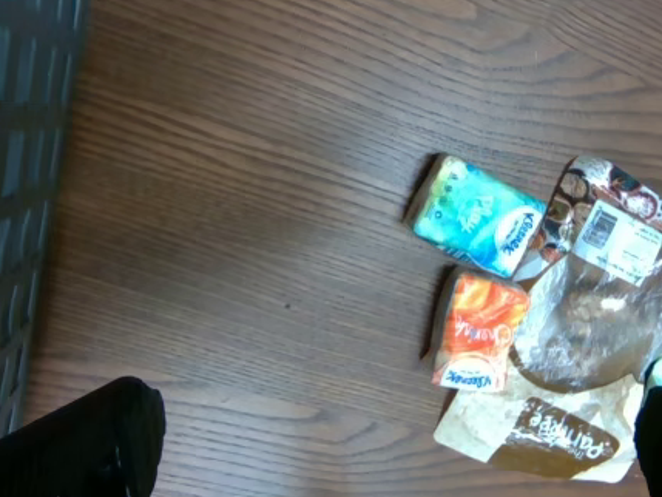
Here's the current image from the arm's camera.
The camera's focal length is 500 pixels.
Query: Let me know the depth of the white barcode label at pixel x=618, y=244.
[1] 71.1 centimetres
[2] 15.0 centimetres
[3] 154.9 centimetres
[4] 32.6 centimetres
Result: 4
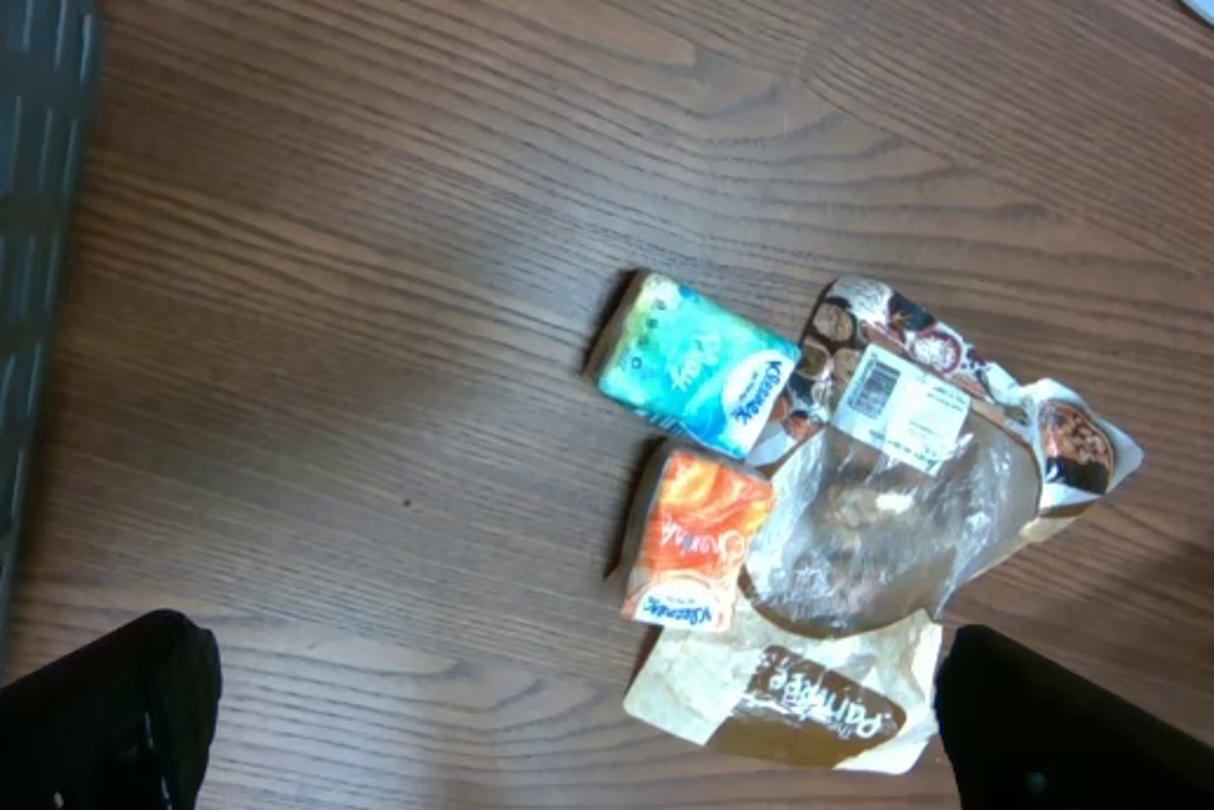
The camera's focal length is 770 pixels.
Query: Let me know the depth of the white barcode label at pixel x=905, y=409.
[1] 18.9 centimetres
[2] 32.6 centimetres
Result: 2
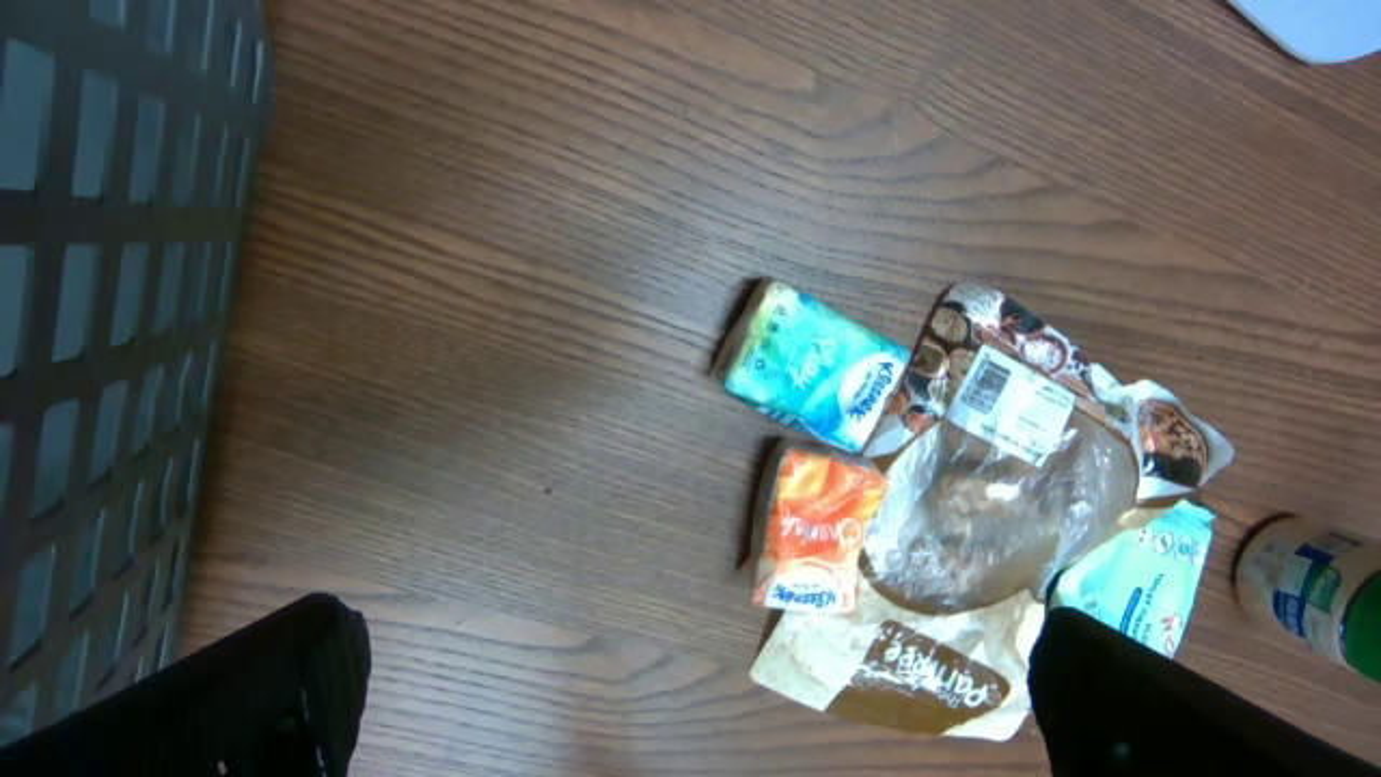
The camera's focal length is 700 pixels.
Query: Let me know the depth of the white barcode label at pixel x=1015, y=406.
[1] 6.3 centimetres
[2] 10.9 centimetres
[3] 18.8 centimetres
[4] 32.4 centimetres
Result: 4
